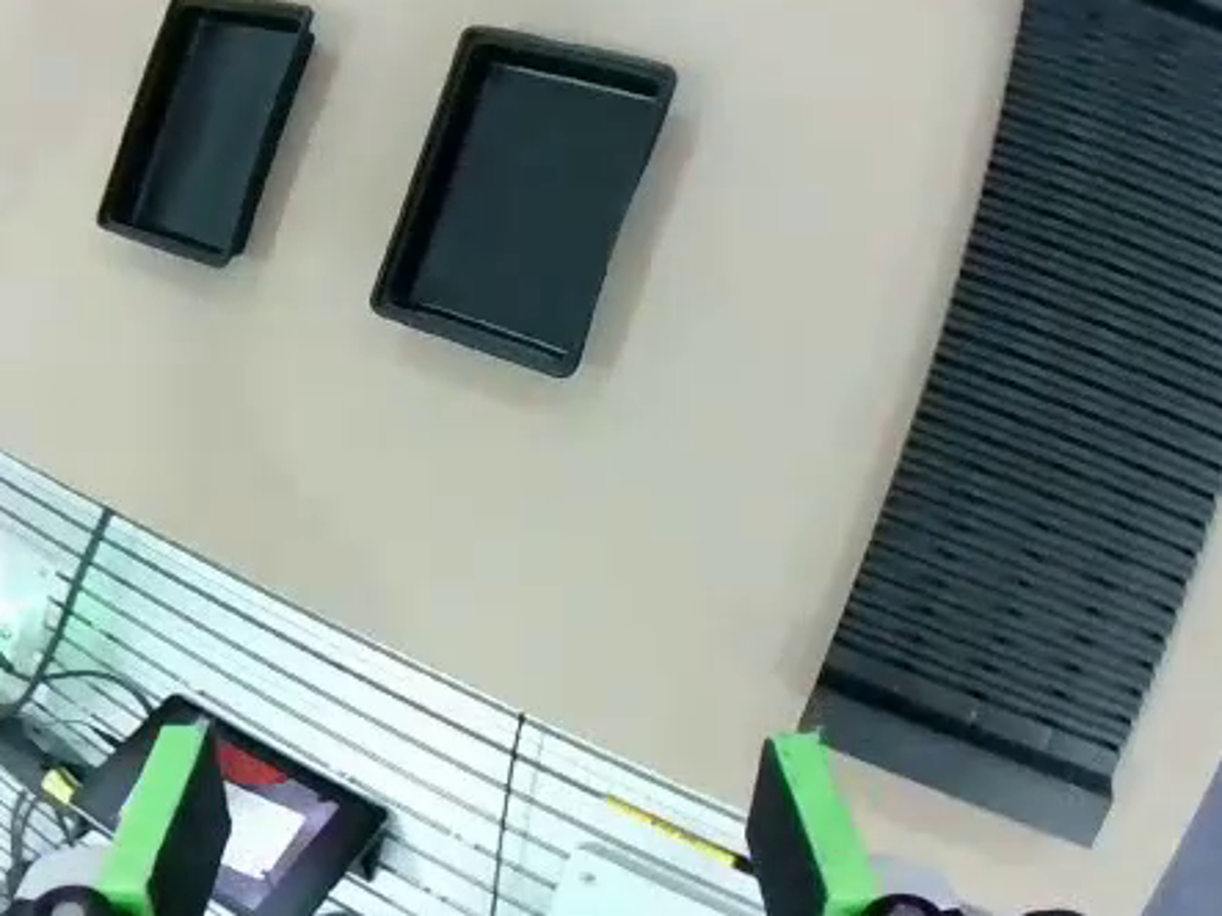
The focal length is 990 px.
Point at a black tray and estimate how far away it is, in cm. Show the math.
Pixel: (544, 128)
Endpoints: (422, 156), (618, 223)
Size in pixels = √((618 − 422)² + (223 − 156)²) = 207 px
Real size ≈ 12.7 cm
Distance = focal length × real size / size in pixels = 990 × 12.7 / 207 = 60.7 cm
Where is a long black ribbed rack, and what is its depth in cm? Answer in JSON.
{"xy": [1046, 509], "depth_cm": 45.3}
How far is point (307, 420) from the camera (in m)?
0.65
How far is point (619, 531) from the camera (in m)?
0.57
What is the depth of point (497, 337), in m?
0.56
